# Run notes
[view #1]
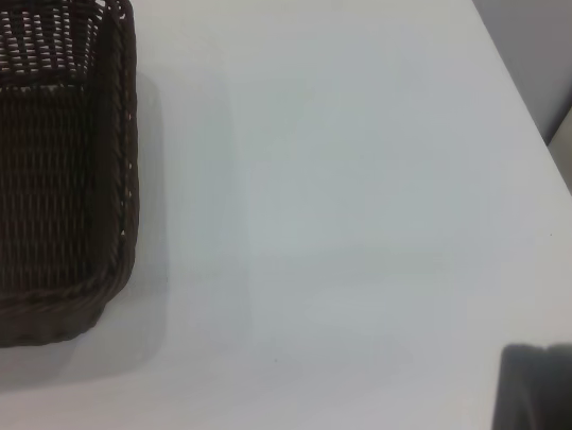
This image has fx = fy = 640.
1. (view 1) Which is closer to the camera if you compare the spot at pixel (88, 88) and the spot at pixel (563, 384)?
The closer one is the spot at pixel (563, 384).
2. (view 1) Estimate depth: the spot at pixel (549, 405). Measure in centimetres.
Maybe 10.0 centimeters.
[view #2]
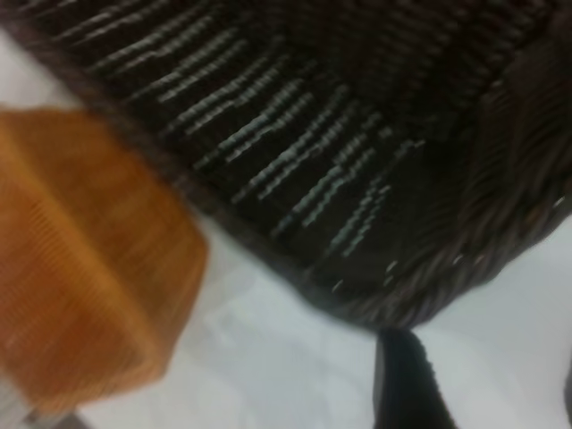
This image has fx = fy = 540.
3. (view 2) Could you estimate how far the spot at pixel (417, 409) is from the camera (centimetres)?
I'd estimate 9.1 centimeters.
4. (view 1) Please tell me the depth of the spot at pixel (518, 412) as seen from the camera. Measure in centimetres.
That's 11.4 centimeters.
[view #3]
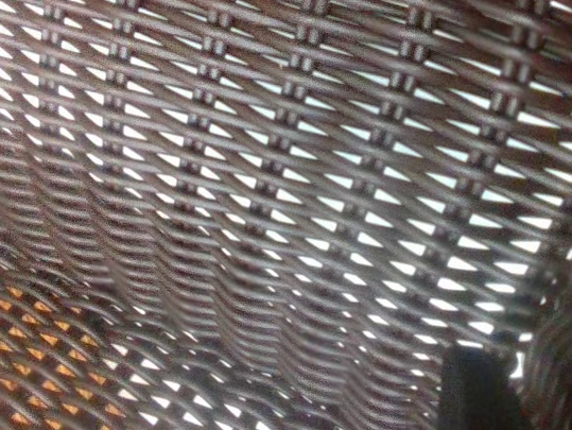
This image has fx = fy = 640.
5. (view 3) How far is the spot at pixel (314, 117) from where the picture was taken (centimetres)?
Looks like 17.6 centimeters.
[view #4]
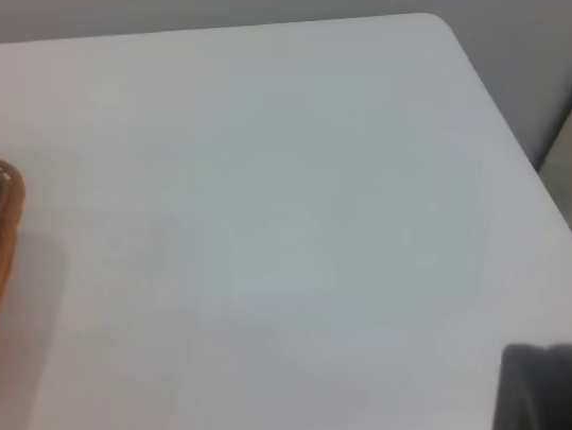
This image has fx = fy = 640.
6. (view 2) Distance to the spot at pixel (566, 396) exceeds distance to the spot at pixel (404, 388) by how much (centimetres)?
That's about 27.1 centimeters.
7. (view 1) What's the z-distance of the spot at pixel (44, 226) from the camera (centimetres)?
Approximately 51.6 centimeters.
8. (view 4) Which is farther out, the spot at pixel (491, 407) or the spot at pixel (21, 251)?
the spot at pixel (21, 251)
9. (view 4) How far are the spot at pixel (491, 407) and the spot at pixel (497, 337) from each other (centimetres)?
My estimate is 4.5 centimeters.
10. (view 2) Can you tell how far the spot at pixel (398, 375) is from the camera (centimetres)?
I'd estimate 10.1 centimeters.
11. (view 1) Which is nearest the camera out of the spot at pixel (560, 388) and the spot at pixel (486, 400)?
The spot at pixel (560, 388) sits closer.
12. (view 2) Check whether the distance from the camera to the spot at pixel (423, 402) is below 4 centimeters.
No.
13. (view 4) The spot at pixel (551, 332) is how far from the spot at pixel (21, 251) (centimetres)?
About 33.9 centimeters.
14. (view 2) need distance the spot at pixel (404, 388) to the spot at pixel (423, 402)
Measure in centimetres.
~0.5 centimeters
